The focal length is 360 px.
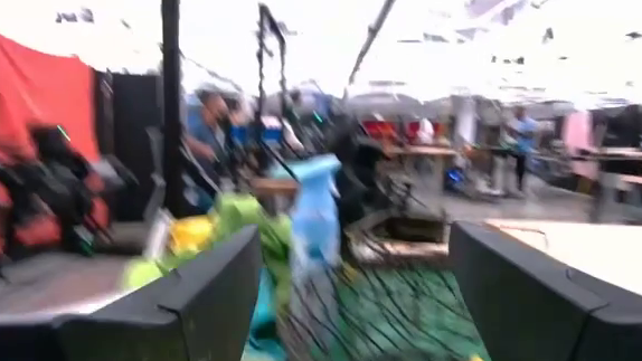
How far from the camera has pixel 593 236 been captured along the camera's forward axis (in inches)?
40.16

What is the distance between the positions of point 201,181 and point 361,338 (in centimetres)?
50.6

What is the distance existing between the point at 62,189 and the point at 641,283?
1.160 metres

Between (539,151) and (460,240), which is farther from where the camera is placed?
(539,151)

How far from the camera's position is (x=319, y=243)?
0.456 metres

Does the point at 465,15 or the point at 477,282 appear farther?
the point at 465,15

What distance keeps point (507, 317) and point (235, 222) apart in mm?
473

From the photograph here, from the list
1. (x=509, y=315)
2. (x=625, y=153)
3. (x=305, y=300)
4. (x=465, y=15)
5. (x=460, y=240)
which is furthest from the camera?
(x=465, y=15)

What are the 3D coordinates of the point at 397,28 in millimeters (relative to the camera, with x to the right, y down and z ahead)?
(976, -1938, 4634)

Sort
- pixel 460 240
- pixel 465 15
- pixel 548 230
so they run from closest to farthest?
pixel 460 240
pixel 548 230
pixel 465 15

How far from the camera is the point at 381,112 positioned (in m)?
4.800

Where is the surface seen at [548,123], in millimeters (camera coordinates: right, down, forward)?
(3000, -751, 4769)

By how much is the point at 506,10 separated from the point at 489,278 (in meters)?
5.543

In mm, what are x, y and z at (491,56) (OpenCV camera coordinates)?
(2225, -1619, 4731)

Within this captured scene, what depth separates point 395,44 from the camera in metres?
4.652

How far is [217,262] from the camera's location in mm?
78

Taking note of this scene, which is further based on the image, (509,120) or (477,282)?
(509,120)

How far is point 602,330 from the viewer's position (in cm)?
5.5

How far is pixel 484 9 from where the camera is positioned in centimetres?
460.6

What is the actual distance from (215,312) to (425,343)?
17.80 inches

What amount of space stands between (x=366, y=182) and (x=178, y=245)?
324 millimetres

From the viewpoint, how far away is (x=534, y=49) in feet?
15.286

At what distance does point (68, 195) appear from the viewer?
0.772 metres
